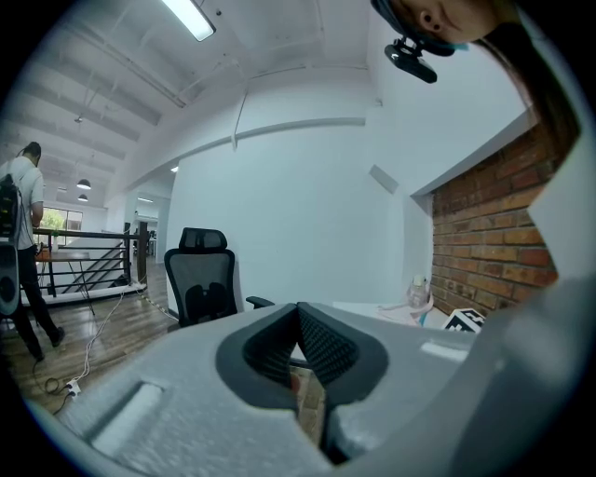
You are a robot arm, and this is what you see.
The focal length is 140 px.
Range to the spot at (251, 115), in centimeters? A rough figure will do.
114
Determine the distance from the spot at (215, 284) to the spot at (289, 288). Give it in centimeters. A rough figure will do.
55
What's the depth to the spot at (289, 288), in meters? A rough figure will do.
1.01
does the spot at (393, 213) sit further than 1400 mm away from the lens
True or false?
False
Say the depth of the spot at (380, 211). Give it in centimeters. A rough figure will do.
89
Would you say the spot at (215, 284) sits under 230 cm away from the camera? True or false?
True
